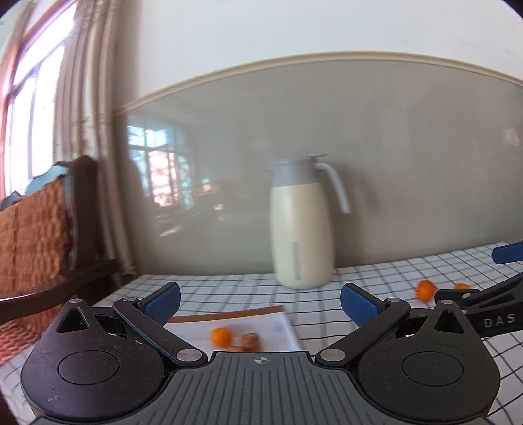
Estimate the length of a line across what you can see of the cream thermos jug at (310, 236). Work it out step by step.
Actual size ~ 27.1 cm
Edge pixels: (306, 156), (314, 287)
Size in the image = sqrt((314 - 306)**2 + (287 - 156)**2) = 131 px
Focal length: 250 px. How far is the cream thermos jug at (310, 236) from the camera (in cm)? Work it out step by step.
Depth = focal length * actual size / size in the image = 250 * 27.1 / 131 = 51.7 cm
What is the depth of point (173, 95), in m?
0.639
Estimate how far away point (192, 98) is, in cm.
63.0
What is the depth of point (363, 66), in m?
0.526
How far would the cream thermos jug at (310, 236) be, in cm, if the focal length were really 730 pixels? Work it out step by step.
Depth = focal length * actual size / size in the image = 730 * 27.1 / 131 = 151.0 cm
